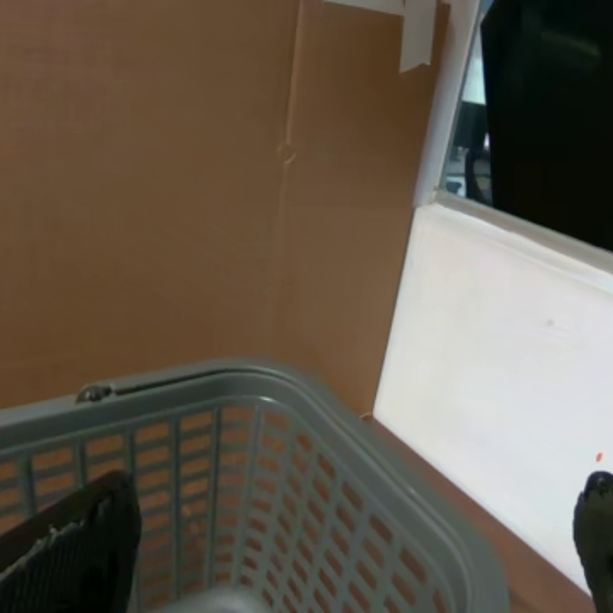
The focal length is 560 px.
As the gripper's camera sees it, which way, up or down, to aim at the grey basket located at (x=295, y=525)? Tell me briefly. Answer: Direction: down.
What advance is still needed to bring the fingertips level with the grey basket? Tell me briefly. Answer: Looks like 270 mm.
Looking at the image, how far left or right of the fingertips is the grey basket? Tell me briefly. Answer: Estimate: 50 mm to the left.
